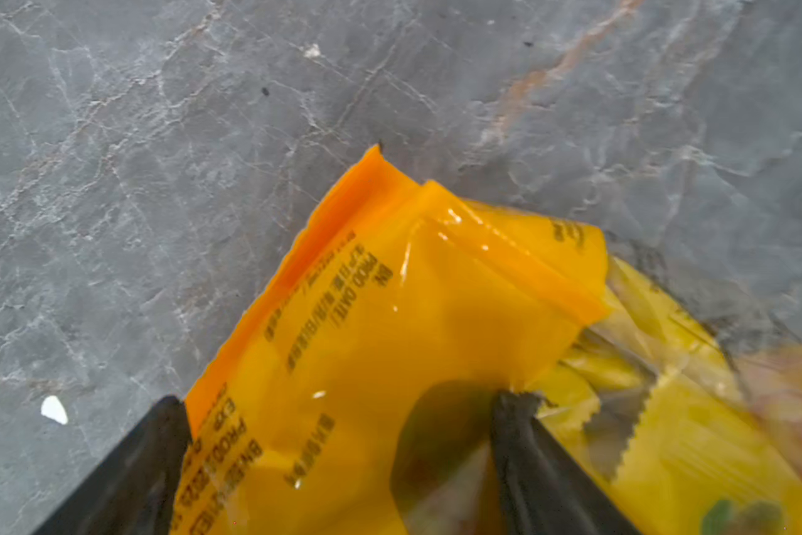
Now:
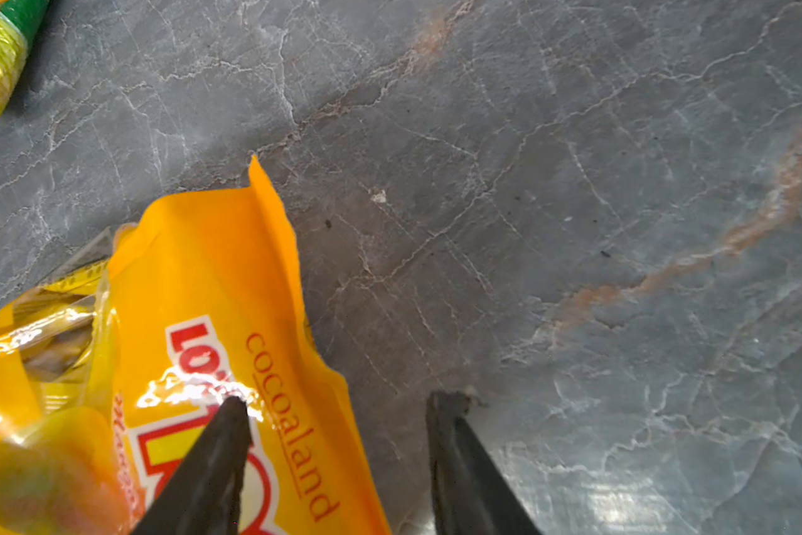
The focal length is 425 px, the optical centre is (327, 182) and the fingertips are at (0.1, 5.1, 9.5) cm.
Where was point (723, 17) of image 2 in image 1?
out of view
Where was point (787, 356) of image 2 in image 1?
[687, 86]
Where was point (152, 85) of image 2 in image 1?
[40, 2]
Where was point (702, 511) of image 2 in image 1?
[653, 240]
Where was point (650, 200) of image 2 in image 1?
out of view
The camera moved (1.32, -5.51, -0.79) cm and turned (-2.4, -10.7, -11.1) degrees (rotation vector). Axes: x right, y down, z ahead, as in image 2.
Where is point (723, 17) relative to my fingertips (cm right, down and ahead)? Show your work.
In image 1: out of view, so can't triangulate
Depth ≈ 13.1 cm
Right of the camera ≈ 12.3 cm
Down from the camera ≈ -4.8 cm
From the fingertips = (right, down, depth) - fingertips = (12.3, -4.8, 13.1) - (0.1, 5.1, 9.5) = (12.2, -9.9, 3.6) cm
Is that point where the fingertips would close? no
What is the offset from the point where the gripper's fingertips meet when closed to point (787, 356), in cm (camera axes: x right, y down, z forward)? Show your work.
In image 1: (687, 86)
Lens distortion: small, but non-square pixels can throw off triangulation
Depth ≈ 12.0 cm
Right of the camera ≈ 13.0 cm
Down from the camera ≈ 4.6 cm
From the fingertips = (right, down, depth) - fingertips = (13.0, 4.6, 12.0) - (0.1, 5.1, 9.5) = (12.9, -0.5, 2.5) cm
Is that point where the fingertips would close? no
